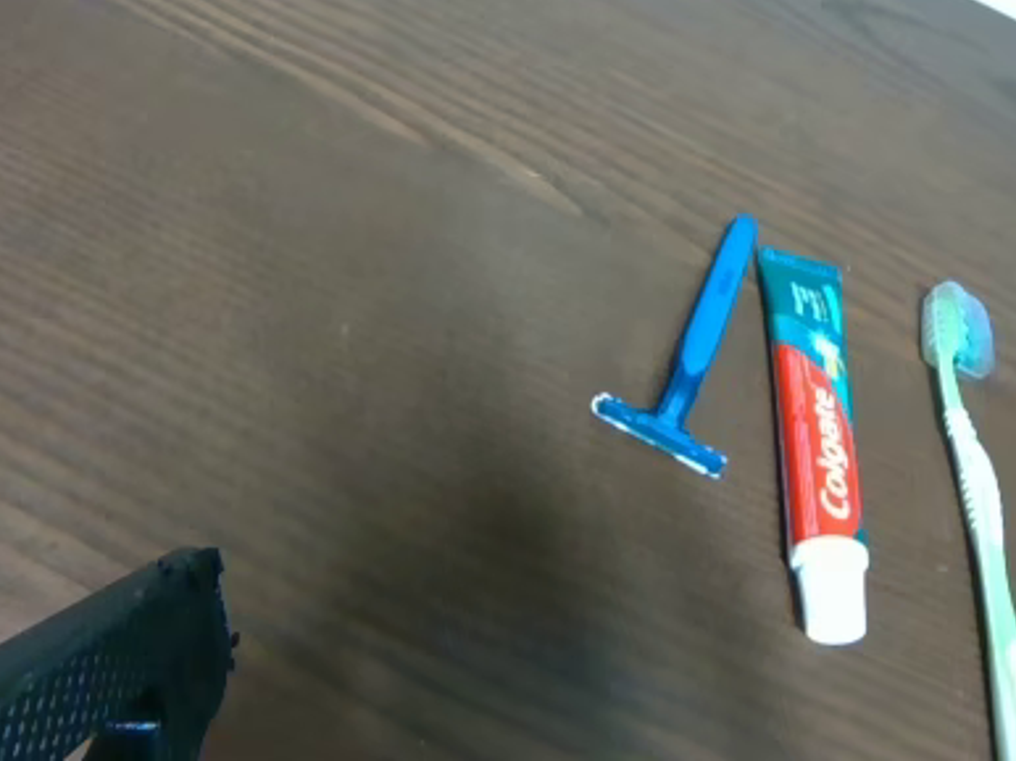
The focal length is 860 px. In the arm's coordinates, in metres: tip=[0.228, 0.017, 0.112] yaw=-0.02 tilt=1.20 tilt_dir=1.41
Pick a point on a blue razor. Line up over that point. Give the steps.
Blue razor: at (654, 427)
Where the gripper would land: below the image
Gap right in the image: about 0.056 m
Gap up in the image: about 0.103 m
Image right, in the arm's axes = (cos(yaw), sin(yaw)) = (cos(-0.02), sin(-0.02)) = (1.000, -0.020)
Image up, in the arm's axes = (-sin(yaw), cos(yaw)) = (0.020, 1.000)
Move = gap right * image right + gap up * image up = 0.056 * (1.000, -0.020) + 0.103 * (0.020, 1.000) = (0.058, 0.102) m
New position = tip + move = (0.228, 0.017) + (0.058, 0.102) = (0.286, 0.119) m
Length of the move = sqrt(0.058^2 + 0.102^2) = 0.117 m
Lined up already (within 0.02 m)? 0.117 >= 0.02, so no
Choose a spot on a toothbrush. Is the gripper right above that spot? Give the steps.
Toothbrush: at (959, 351)
Where the gripper would land: below the image
Gap right in the image: about 0.178 m
Gap up in the image: about 0.159 m
Image right, in the arm's axes = (cos(yaw), sin(yaw)) = (cos(-0.02), sin(-0.02)) = (1.000, -0.020)
Image up, in the arm's axes = (-sin(yaw), cos(yaw)) = (0.020, 1.000)
Move = gap right * image right + gap up * image up = 0.178 * (1.000, -0.020) + 0.159 * (0.020, 1.000) = (0.181, 0.155) m
New position = tip + move = (0.228, 0.017) + (0.181, 0.155) = (0.409, 0.172) m
Length of the move = sqrt(0.181^2 + 0.155^2) = 0.238 m
Lined up (within 0.02 m)? 0.238 >= 0.02, so no
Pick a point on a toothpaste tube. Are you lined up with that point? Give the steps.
Toothpaste tube: at (801, 283)
Where the gripper would land: below the image
Gap right in the image: about 0.114 m
Gap up in the image: about 0.175 m
Image right, in the arm's axes = (cos(yaw), sin(yaw)) = (cos(-0.02), sin(-0.02)) = (1.000, -0.020)
Image up, in the arm's axes = (-sin(yaw), cos(yaw)) = (0.020, 1.000)
Move = gap right * image right + gap up * image up = 0.114 * (1.000, -0.020) + 0.175 * (0.020, 1.000) = (0.118, 0.173) m
New position = tip + move = (0.228, 0.017) + (0.118, 0.173) = (0.346, 0.190) m
Length of the move = sqrt(0.118^2 + 0.173^2) = 0.209 m
Lined up (within 0.02 m)? 0.209 >= 0.02, so no
